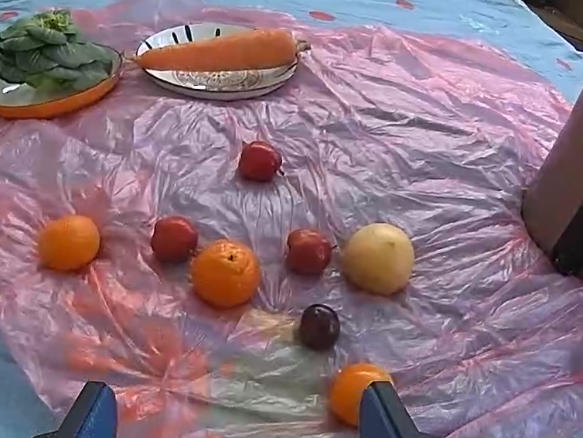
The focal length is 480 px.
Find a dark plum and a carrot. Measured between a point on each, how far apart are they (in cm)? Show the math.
Dark plum: pixel (318, 325), depth ≈ 29.3 cm
Carrot: pixel (220, 54), depth ≈ 49.5 cm
Offset across the image ≈ 28.3 cm
Depth offset = 49.5 - 29.3 = 20.2 cm
Distance = sqrt(offset across the image^2 + depth offset^2) = sqrt(28.3^2 + 20.2^2) = 34.8 cm
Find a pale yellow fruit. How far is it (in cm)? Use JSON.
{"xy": [379, 257], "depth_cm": 31.7}
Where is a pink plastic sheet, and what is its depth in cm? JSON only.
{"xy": [386, 131], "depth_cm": 44.4}
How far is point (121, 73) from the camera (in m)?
0.53
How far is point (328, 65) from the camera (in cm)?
54.1
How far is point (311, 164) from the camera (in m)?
0.41
